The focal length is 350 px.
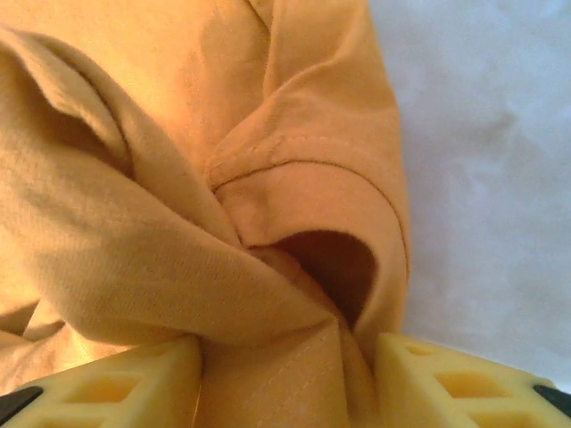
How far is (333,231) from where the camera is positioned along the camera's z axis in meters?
0.08

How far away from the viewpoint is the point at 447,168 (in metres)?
0.10

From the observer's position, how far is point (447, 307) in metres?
0.10

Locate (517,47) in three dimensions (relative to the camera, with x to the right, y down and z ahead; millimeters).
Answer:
(59, -43, 88)

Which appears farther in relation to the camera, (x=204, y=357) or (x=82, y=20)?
(x=82, y=20)

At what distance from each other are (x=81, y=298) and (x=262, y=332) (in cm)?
4.1

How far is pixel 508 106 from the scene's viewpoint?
3.54 inches

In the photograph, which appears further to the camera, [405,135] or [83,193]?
[405,135]

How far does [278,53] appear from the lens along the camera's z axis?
9.8 cm

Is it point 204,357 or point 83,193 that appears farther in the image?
point 204,357

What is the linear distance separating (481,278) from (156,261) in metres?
0.08

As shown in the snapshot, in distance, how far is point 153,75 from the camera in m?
0.12

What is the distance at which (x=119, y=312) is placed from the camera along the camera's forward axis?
77 mm

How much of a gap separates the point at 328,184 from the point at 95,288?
56 millimetres

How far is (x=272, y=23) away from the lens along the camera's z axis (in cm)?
9.8

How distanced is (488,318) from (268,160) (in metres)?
0.07

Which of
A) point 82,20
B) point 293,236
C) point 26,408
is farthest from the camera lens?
point 82,20

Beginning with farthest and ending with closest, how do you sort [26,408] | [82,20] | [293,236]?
[82,20]
[293,236]
[26,408]

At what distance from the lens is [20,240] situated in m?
0.07

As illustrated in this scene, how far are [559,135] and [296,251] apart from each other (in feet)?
0.24

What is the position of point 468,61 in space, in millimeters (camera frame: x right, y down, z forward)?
(48, -41, 92)

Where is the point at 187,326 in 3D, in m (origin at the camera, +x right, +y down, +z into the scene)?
(-0.023, 0.026, 0.082)
